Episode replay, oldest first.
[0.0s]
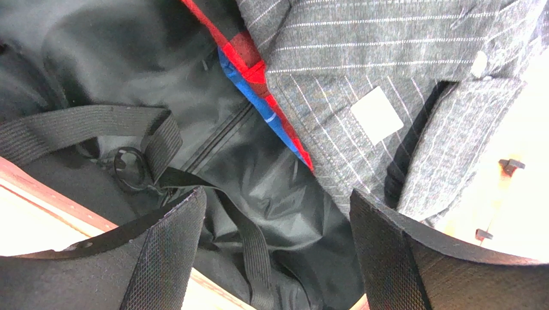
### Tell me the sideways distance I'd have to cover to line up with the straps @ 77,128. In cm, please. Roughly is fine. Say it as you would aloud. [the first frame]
left fourteen centimetres

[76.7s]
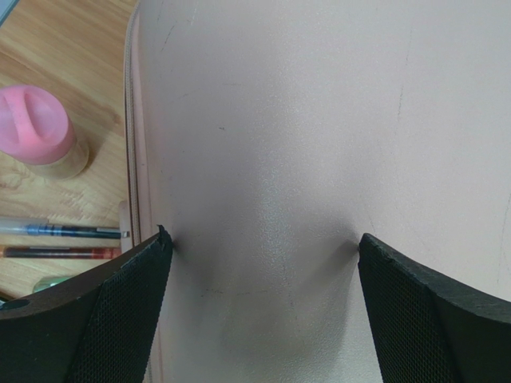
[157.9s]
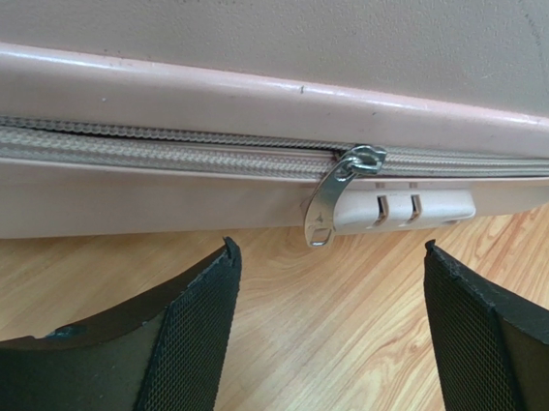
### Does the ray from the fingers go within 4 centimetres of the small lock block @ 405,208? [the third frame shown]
yep

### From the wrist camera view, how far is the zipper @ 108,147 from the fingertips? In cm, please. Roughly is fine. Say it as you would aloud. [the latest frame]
eight centimetres

